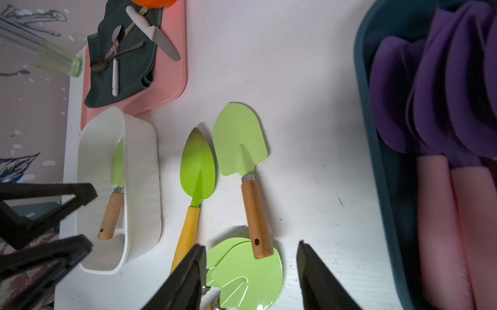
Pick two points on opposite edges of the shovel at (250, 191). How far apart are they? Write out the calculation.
Physical span ≈ 19.3 cm
Opposite edges: (229, 103), (267, 256)
Span in pixels = sqrt((267 - 229)^2 + (256 - 103)^2) = 158 px
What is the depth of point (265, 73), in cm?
24.3
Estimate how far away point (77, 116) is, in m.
0.51
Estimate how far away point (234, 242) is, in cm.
22.5
